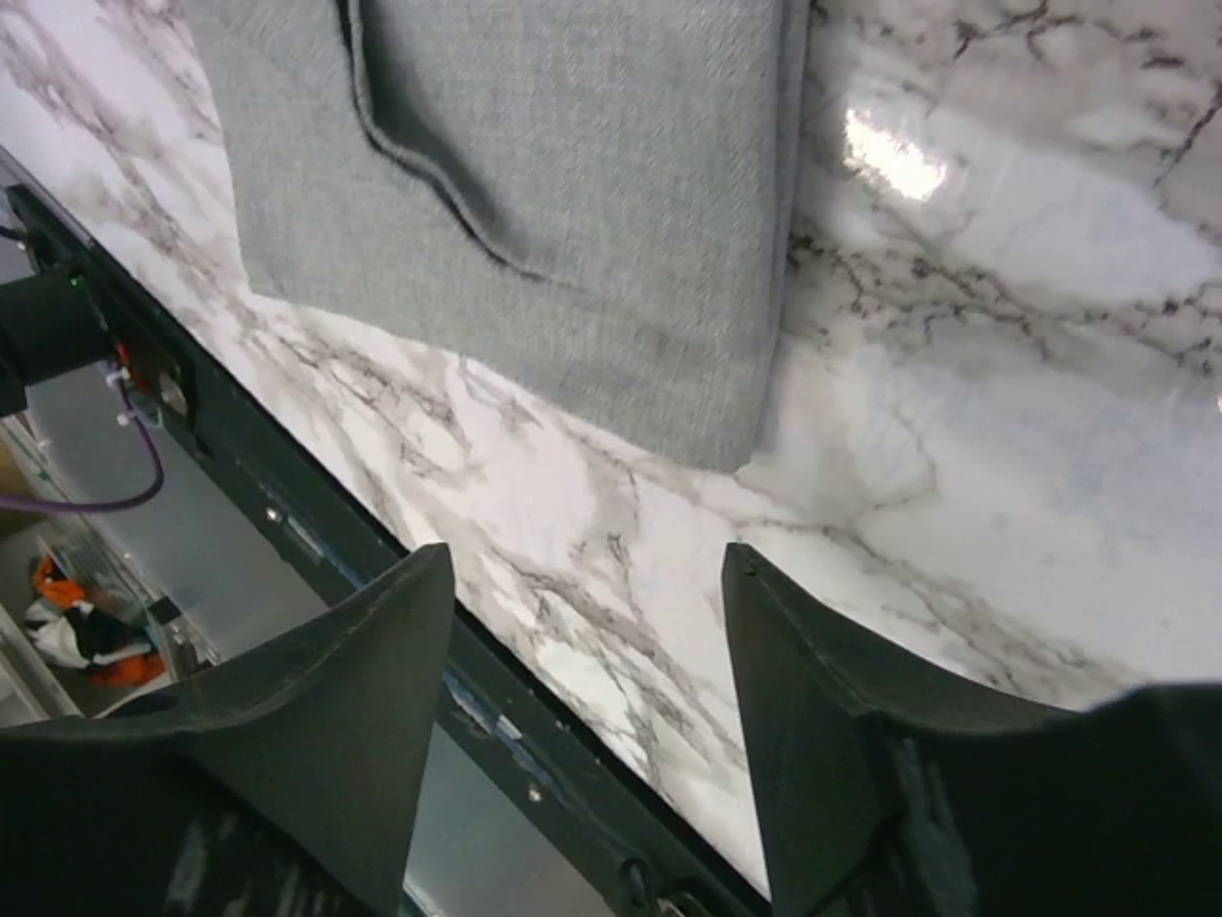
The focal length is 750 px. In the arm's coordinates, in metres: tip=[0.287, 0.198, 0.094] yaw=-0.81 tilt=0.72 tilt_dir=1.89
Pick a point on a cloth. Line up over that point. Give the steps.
Cloth: pixel (541, 190)
Going straight down, the gripper lands at: (763, 417)
Gap right in the image ≈ -0.078 m
Gap up in the image ≈ 0.046 m
Image right, in the arm's axes = (cos(yaw), sin(yaw)) = (cos(-0.81), sin(-0.81)) = (0.689, -0.724)
Image up, in the arm's axes = (-sin(yaw), cos(yaw)) = (0.724, 0.689)
Move = gap right × image right + gap up × image up = -0.078 × (0.689, -0.724) + 0.046 × (0.724, 0.689) = (-0.020, 0.088) m
Goal = tip + move = (0.287, 0.198) + (-0.020, 0.088) = (0.267, 0.286) m
Length of the move = √((-0.020)² + 0.088²) = 0.090 m
Already lined up (within 0.02 m)? 0.090 ≥ 0.02, so no
